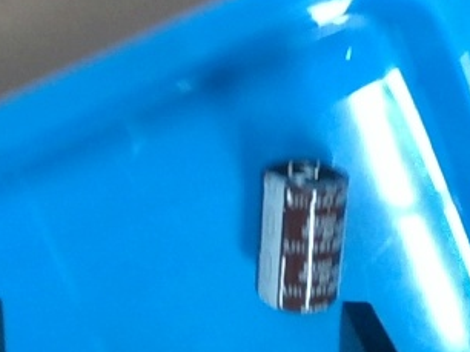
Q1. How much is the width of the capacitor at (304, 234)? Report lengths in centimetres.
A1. 3 cm

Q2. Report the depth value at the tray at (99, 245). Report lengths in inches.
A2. 9 in

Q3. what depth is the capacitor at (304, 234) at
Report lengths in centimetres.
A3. 20 cm

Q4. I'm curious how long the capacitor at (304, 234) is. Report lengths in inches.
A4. 2 in

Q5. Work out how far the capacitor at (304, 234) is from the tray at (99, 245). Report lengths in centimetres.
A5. 8 cm

